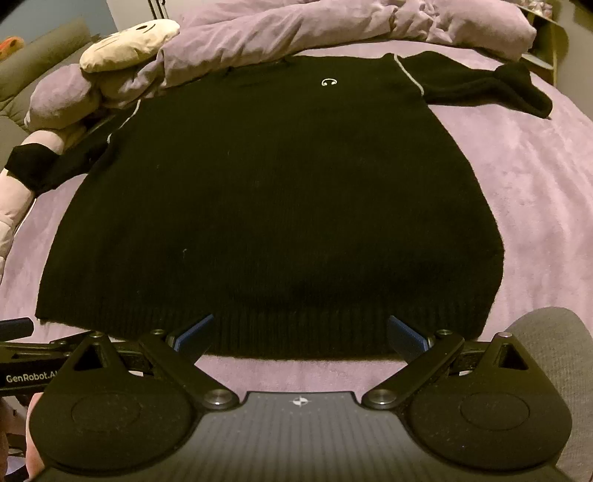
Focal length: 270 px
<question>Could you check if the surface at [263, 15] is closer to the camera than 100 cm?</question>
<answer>Yes.</answer>
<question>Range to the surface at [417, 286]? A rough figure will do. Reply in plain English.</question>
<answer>21 cm.</answer>
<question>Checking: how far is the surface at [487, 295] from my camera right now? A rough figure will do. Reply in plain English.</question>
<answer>Approximately 19 cm.</answer>
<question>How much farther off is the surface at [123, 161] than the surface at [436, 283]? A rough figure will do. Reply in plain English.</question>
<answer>Something like 19 cm.</answer>
